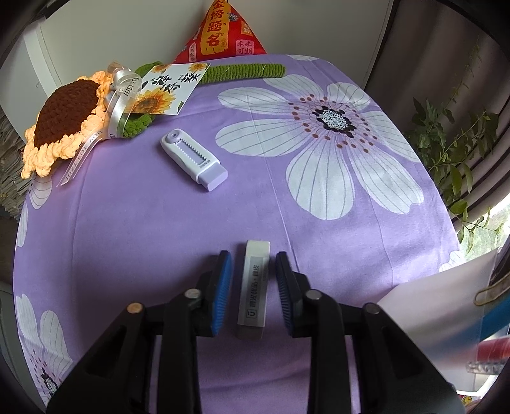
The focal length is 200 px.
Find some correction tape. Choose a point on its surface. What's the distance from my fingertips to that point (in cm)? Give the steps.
Where the fingertips would meet: pixel (255, 259), depth ≈ 13.1 cm
Correction tape: pixel (193, 159), depth ≈ 14.5 cm
Forward = object depth - fingertip depth = 14.5 - 13.1 = 1.4 cm
Right of the fingertips ≈ -4.9 cm
Down from the fingertips ≈ -7.3 cm
Distance = √(forward² + right² + down²) = √(1.4² + (-4.9)² + (-7.3)²) = 8.9 cm
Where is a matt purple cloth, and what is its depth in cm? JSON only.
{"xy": [127, 223], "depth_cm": 13.3}
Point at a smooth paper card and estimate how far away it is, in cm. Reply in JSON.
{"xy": [166, 89], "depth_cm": 17.5}
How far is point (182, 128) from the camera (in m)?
0.180
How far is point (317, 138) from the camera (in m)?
0.179
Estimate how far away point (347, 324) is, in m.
0.066
